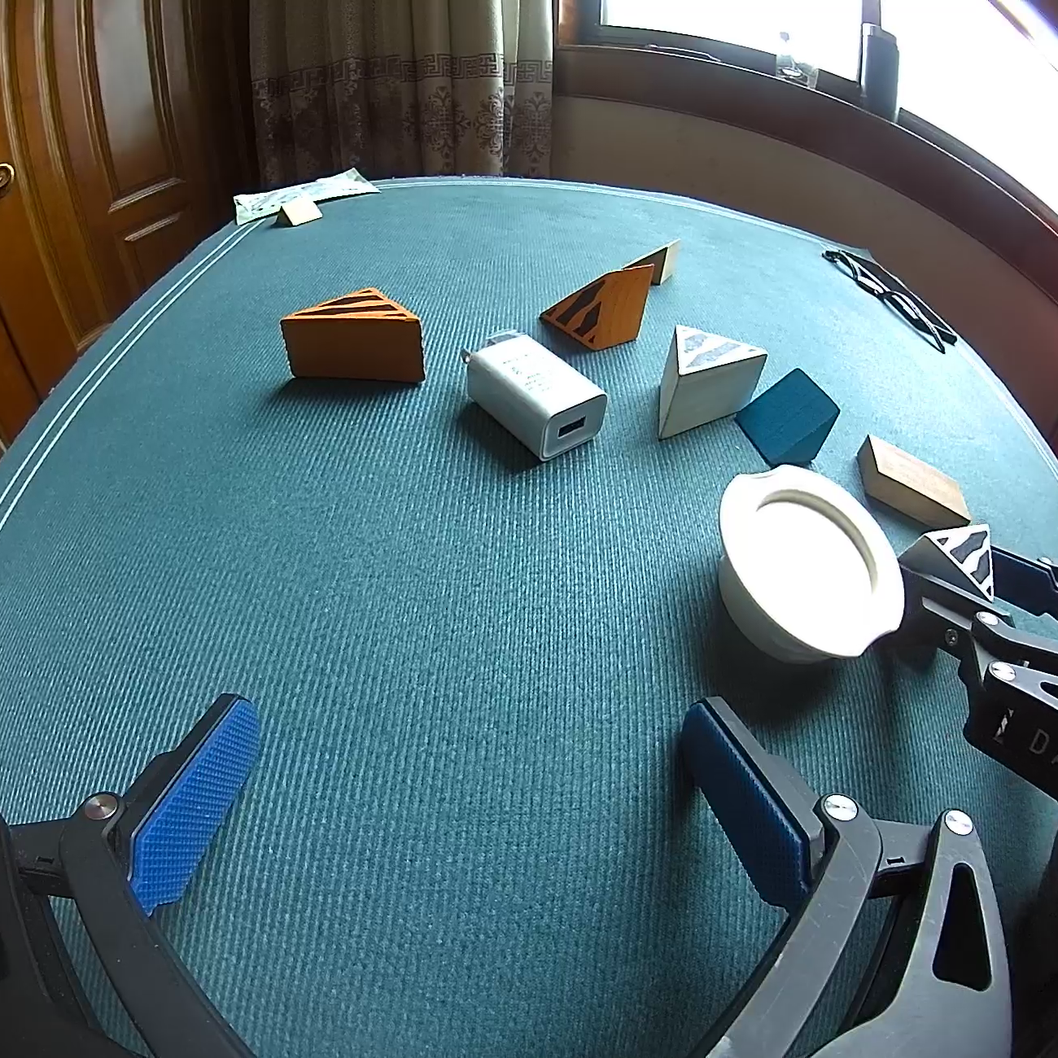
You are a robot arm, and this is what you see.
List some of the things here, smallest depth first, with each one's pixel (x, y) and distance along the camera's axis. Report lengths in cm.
white bowl: [806, 572]; 11.4 cm
white power adapter: [550, 407]; 14.9 cm
natural wooden block: [706, 377]; 15.6 cm
blue block: [791, 421]; 16.2 cm
natural wooden block: [364, 334]; 17.6 cm
orange triangular block: [608, 312]; 19.4 cm
natural wooden block: [662, 260]; 24.8 cm
natural wooden block: [301, 209]; 34.8 cm

